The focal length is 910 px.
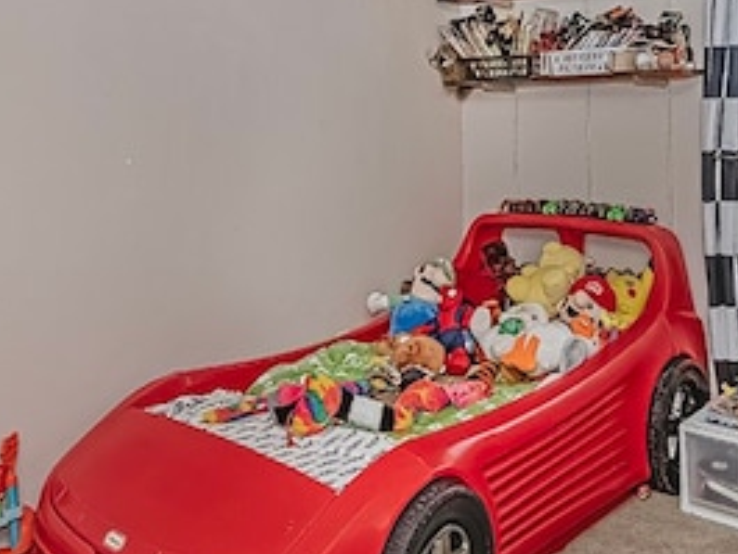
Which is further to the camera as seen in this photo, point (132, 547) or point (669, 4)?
point (669, 4)

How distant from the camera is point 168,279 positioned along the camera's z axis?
10.2 ft

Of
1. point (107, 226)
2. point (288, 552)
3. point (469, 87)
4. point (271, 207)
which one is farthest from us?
point (469, 87)

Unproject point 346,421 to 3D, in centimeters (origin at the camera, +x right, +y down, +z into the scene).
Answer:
(-6, 41, 268)

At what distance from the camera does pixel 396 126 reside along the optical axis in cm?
392

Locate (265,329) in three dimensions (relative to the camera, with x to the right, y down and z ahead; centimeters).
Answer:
(-38, 19, 346)

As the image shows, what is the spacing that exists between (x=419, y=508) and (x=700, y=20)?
2.27 meters

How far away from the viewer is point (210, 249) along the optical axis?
3.22 m

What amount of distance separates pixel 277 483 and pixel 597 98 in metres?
2.30

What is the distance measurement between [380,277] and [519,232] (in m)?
0.69

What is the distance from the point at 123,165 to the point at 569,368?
159cm

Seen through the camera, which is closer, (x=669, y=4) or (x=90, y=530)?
(x=90, y=530)

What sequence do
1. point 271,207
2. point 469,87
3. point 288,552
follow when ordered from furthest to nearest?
point 469,87 > point 271,207 > point 288,552

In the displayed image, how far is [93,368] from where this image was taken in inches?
115

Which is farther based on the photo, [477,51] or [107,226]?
[477,51]

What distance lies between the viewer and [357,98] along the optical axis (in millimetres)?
3721

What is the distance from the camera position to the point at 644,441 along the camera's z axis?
10.6 ft

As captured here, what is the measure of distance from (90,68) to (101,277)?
653 millimetres

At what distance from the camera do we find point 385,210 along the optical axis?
391cm

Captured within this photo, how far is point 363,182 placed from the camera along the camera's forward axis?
12.4ft

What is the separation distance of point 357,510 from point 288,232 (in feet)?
4.96

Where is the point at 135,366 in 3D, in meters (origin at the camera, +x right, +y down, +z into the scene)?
(-0.76, 0.28, 3.04)

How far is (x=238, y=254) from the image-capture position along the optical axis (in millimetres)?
3315
